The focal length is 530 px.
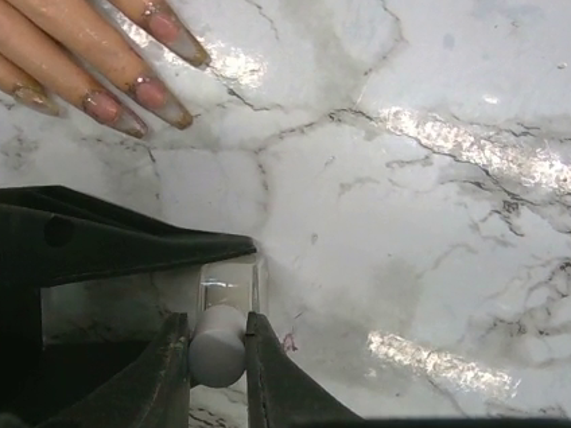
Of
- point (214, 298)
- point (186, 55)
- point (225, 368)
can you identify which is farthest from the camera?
point (186, 55)

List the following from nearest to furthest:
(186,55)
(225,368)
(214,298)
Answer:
1. (225,368)
2. (214,298)
3. (186,55)

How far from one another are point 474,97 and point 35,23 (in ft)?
0.503

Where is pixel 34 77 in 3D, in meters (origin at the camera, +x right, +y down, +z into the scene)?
(-0.090, -0.049, 0.187)

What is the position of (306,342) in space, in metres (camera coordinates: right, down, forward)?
(0.008, 0.050, 0.205)

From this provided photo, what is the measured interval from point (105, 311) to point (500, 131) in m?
0.163

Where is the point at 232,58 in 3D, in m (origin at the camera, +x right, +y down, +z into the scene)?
(-0.020, -0.056, 0.195)

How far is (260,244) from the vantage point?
201 millimetres

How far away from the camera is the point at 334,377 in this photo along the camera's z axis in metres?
0.205

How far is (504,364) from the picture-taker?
0.202m

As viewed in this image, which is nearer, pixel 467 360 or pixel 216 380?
pixel 216 380

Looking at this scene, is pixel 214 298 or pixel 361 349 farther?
pixel 361 349

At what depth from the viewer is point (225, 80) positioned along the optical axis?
0.644 ft

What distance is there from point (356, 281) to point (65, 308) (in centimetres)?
11.7

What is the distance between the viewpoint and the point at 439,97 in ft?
0.636

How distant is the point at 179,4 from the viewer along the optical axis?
0.637 ft

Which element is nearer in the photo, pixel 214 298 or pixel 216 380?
pixel 216 380

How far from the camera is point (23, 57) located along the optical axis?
18.2 centimetres

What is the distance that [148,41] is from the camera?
0.195m

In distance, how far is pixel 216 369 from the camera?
0.131 meters

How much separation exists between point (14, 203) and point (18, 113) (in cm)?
6.5

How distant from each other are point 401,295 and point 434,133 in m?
0.060

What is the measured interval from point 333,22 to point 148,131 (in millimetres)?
77
